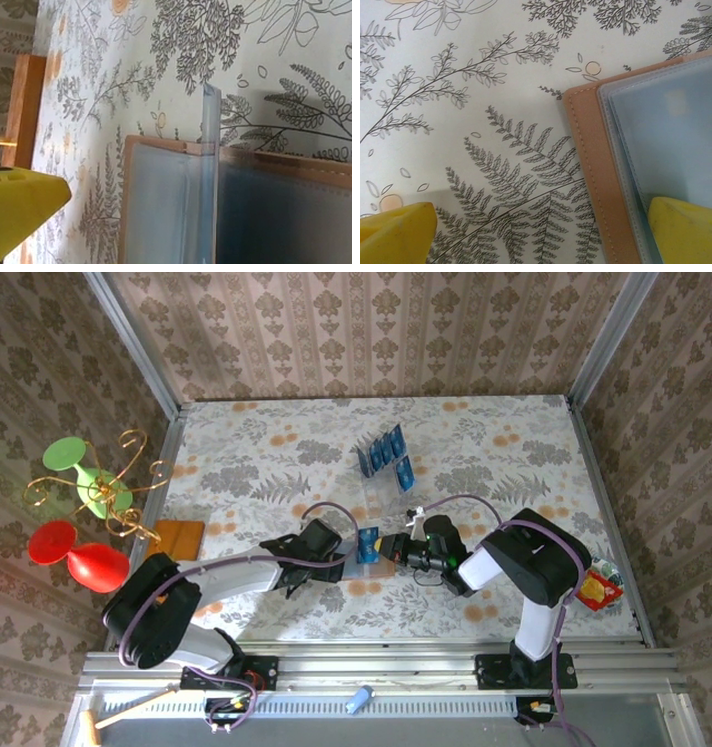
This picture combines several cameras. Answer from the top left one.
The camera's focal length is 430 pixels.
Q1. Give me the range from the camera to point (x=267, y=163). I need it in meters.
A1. 0.116 meters

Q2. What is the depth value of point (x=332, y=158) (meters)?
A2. 0.104 meters

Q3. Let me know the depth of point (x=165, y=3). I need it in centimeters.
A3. 20.7 centimeters

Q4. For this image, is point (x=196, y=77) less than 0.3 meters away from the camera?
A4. yes

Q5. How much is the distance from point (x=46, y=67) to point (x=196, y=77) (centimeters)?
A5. 33.9 centimeters

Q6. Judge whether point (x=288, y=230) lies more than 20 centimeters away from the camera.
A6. no

